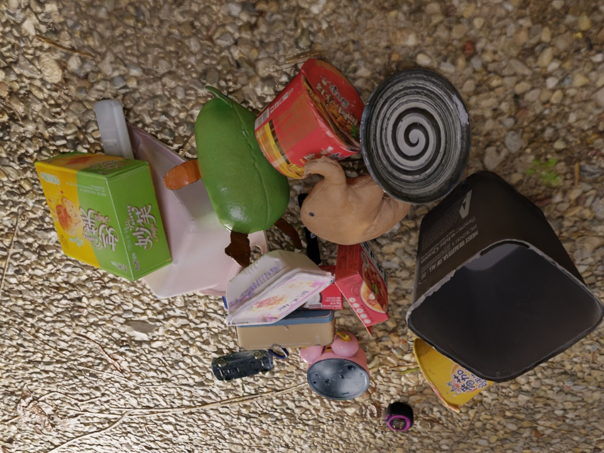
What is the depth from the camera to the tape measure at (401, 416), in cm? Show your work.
Opposite edges: (399, 401), (399, 431)
Real size across the view ≈ 6.0 cm
Size in the image = 431 - 401 = 30 px
Focal length ≈ 580 px
Depth = focal length * real size / size in the image = 580 * 6.0 / 30 = 116.0 cm
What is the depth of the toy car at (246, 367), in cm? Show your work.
Opposite edges: (212, 371), (272, 357)
Real size across the view ≈ 11.9 cm
Size in the image = sqrt((272 - 212)^2 + (371 - 357)^2) = 62 px
Depth = focal length * real size / size in the image = 580 * 11.9 / 62 = 111.3 cm
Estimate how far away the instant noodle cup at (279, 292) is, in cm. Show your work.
Opposite edges: (225, 323), (311, 260)
Real size across the view ≈ 15.9 cm
Size in the image = sqrt((311 - 225)^2 + (323 - 260)^2) = 107 px
Depth = focal length * real size / size in the image = 580 * 15.9 / 107 = 86.2 cm
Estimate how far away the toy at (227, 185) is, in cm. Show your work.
Opposite edges: (194, 127), (301, 247)
Real size across the view ≈ 22.2 cm
Size in the image = sqrt((301 - 194)^2 + (247 - 127)^2) = 161 px
Depth = focal length * real size / size in the image = 580 * 22.2 / 161 = 80.0 cm
